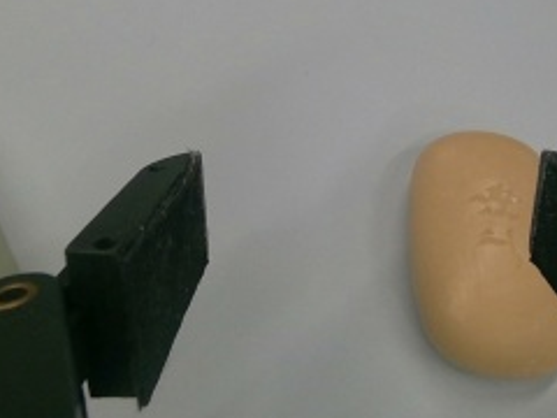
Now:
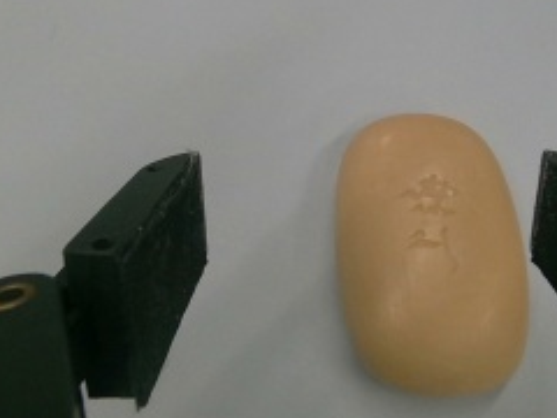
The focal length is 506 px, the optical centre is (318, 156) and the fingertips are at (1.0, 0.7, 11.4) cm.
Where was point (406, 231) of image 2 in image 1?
[475, 230]
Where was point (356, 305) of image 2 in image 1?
[429, 291]
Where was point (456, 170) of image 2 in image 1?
[519, 181]
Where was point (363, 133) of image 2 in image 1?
[433, 145]
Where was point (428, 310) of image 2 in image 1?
[495, 298]
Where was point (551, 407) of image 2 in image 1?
out of view
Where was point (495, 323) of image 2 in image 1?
[556, 313]
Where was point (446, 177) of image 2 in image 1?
[511, 186]
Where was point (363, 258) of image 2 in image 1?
[436, 251]
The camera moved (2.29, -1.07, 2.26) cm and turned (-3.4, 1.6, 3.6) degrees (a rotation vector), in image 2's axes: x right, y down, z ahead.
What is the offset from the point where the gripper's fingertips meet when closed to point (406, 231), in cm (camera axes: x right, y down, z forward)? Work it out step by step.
In image 1: (475, 230)
Lens distortion: small
Corrected for the turn = (475, 230) rotated by (3.4, -1.6, -3.6) degrees = (462, 190)
Disparity in x = 462 - 406 = 56 px
Pixels from centre = 462 - 318 = 144 px
Depth = (focal length * move right - pixels from centre * move ahead) / disparity = (506 * 2.29 - 144 * 2.26) / 56 = (1158.74 - 325.44) / 56 = 833.3 / 56 = 14.9 cm
Right of the camera = (x - centre x) * depth / focal length = (406 - 318) * 14.9 / 506 = 2.6 cm
Down from the camera = (y - centre y) * depth / focal length = (231 - 156) * 14.9 / 506 = 2.2 cm
From the fingertips = (right, down, depth) - fingertips = (2.6, 2.2, 14.9) - (1.0, 0.7, 11.4) = (1.6, 1.5, 3.5) cm
If I closed now, would that point be between the fingertips? no
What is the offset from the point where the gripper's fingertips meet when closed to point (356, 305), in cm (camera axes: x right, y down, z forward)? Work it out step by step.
In image 1: (429, 291)
Lens distortion: small
Corrected for the turn = (429, 291) rotated by (3.4, -1.6, -3.6) degrees = (420, 252)
Disparity in x = 420 - 356 = 64 px
Pixels from centre = 420 - 318 = 102 px
Depth = (focal length * move right - pixels from centre * move ahead) / disparity = (506 * 2.29 - 102 * 2.26) / 64 = (1158.74 - 230.52) / 64 = 928.22 / 64 = 14.5 cm
Right of the camera = (x - centre x) * depth / focal length = (356 - 318) * 14.5 / 506 = 1.1 cm
Down from the camera = (y - centre y) * depth / focal length = (305 - 156) * 14.5 / 506 = 4.3 cm
From the fingertips = (right, down, depth) - fingertips = (1.1, 4.3, 14.5) - (1.0, 0.7, 11.4) = (0.1, 3.6, 3.1) cm
If I closed now, would that point be between the fingertips? no
